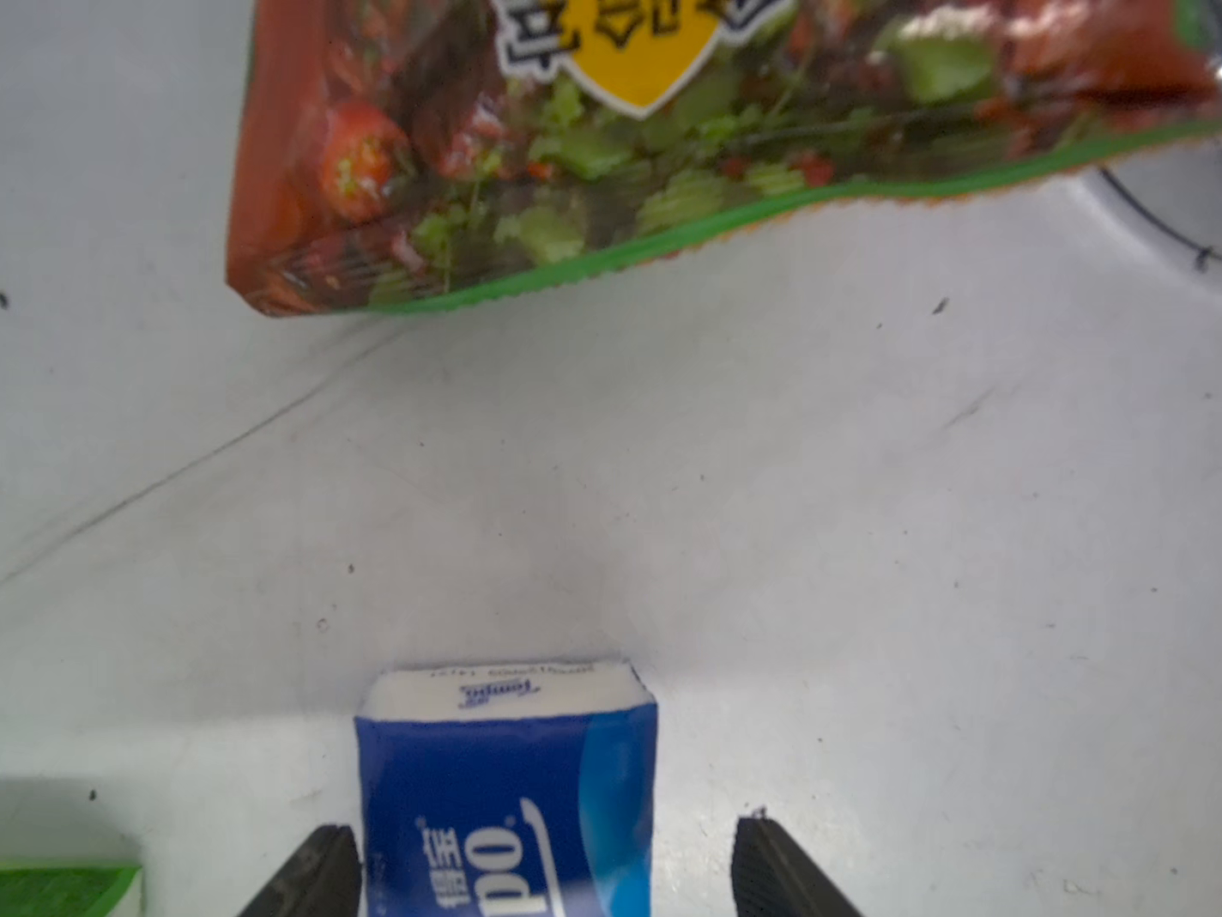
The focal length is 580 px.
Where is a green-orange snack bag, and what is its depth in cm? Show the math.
Pixel: (480, 148)
Opposite edges: (238, 157), (1110, 157)
Size in the image = 1110 - 238 = 872 px
Actual size: about 11.0 cm
Distance from the camera = focal length * actual size / size in the image = 580 * 11.0 / 872 = 7.3 cm
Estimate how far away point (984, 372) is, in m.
0.120
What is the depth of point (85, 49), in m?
0.104
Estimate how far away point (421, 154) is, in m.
0.077
